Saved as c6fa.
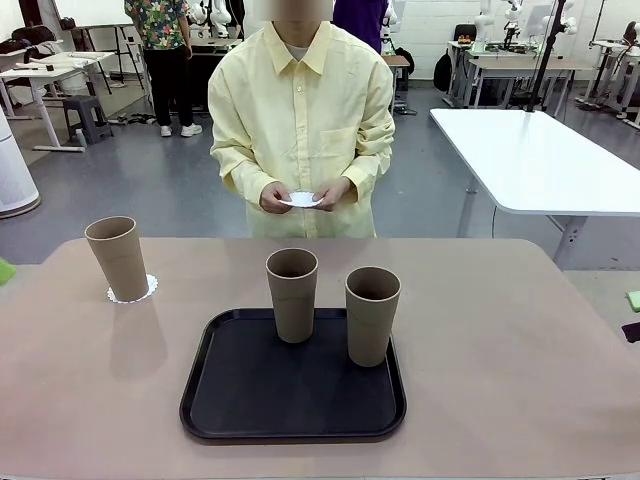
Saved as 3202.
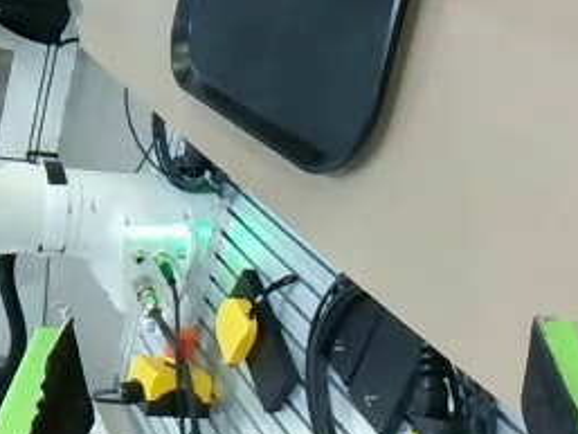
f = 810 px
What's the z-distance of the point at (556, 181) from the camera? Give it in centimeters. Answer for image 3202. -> About 35.3 cm from the camera.
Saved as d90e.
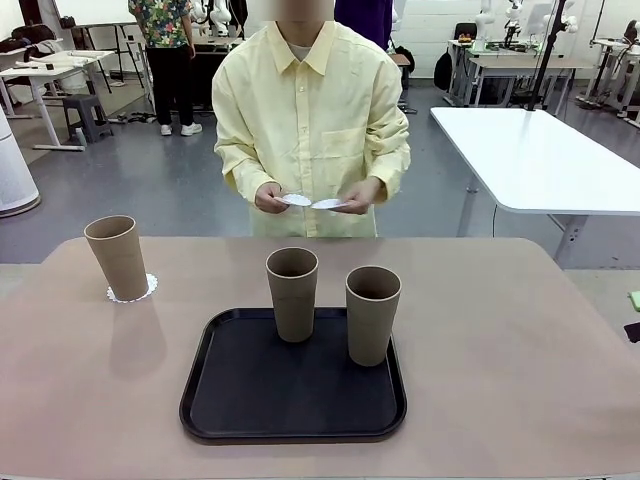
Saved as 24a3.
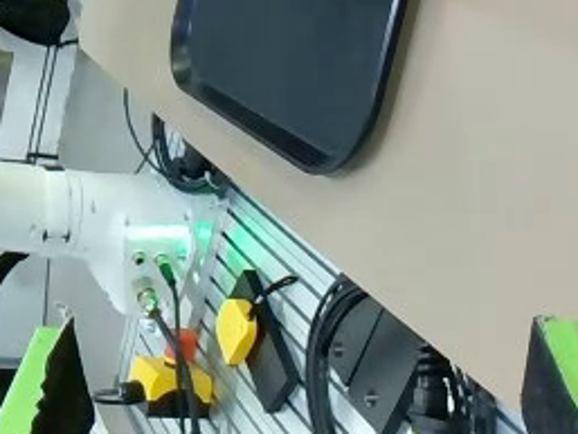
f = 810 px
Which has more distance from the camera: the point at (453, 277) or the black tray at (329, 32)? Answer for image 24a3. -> I think the black tray at (329, 32).
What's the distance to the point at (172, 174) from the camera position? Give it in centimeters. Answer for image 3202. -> Around 101.3 cm.
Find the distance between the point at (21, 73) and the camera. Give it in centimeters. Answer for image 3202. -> The depth is 426.0 cm.
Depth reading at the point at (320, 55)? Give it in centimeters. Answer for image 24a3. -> Estimated at 53.1 cm.
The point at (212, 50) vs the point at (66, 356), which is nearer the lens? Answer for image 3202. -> Going with the point at (66, 356).
